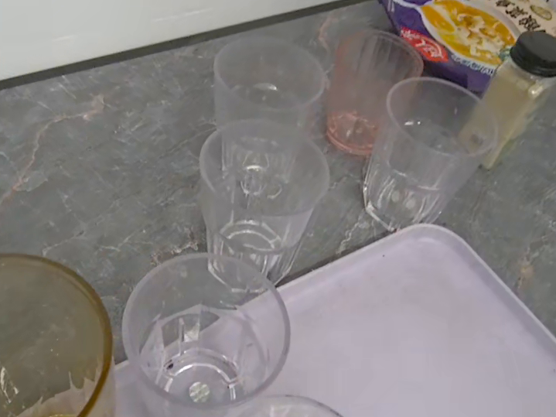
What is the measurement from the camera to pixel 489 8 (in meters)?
0.672

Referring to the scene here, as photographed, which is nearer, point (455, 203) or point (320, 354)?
point (320, 354)

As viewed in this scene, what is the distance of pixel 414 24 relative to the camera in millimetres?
643

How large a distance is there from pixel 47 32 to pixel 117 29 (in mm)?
70

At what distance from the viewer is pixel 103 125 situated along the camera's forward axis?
1.535ft

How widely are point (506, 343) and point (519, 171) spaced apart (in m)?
0.195

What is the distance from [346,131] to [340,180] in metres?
0.054

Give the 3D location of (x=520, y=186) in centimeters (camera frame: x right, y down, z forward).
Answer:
(22.4, -1.5, 50.8)

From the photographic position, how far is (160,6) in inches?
22.64

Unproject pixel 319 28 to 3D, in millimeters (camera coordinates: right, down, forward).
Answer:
(45, -187, 628)

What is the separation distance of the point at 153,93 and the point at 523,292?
365 millimetres

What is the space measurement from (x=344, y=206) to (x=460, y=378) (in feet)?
0.533

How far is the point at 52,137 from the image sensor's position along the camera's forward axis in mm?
448

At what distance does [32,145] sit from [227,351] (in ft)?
0.808

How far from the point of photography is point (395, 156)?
401 mm

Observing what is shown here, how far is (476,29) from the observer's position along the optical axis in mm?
649

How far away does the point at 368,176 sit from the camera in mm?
447

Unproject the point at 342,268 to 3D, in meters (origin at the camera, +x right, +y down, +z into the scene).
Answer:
(0.048, 0.045, 0.400)

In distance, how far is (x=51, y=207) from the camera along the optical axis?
400 millimetres
